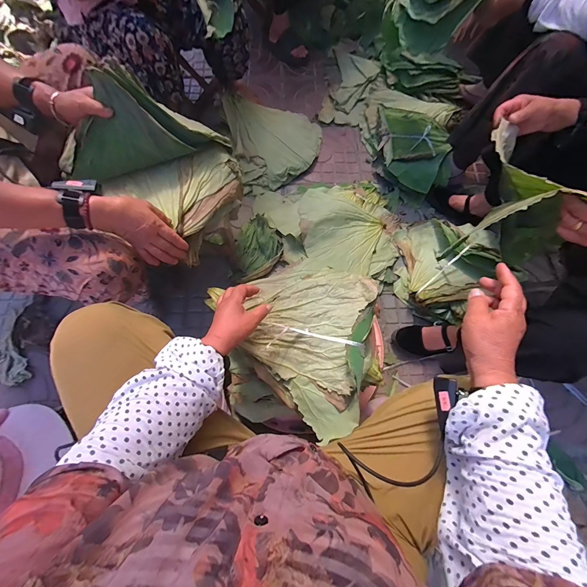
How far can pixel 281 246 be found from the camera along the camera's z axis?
973mm

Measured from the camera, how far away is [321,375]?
60.0cm

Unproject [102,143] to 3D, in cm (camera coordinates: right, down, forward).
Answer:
(-40.5, -31.8, 60.8)

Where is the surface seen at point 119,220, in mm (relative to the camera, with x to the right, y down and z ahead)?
(-321, -134, 528)

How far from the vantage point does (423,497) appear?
407 millimetres

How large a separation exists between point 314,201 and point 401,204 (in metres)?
0.344

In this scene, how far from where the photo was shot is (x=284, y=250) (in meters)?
0.965

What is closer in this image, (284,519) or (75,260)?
(284,519)

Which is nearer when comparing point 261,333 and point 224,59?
point 261,333

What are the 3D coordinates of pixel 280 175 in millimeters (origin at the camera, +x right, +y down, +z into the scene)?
(-50, -453, 1101)

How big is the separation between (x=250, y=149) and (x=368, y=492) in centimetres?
109.4

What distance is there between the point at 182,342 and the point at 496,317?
446 mm

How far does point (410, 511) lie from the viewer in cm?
41.1

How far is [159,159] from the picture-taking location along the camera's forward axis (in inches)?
25.31

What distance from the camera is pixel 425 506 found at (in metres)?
0.405

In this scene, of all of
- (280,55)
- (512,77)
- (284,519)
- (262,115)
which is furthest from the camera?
(280,55)

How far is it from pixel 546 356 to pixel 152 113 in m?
0.893

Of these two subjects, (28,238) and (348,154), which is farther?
(348,154)

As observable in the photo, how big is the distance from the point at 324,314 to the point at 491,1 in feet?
3.180

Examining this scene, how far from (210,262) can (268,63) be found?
3.718ft

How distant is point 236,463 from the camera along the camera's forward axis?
1.036ft

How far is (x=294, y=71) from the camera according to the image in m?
1.377

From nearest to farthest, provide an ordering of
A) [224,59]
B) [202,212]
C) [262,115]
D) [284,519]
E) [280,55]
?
[284,519], [202,212], [224,59], [262,115], [280,55]
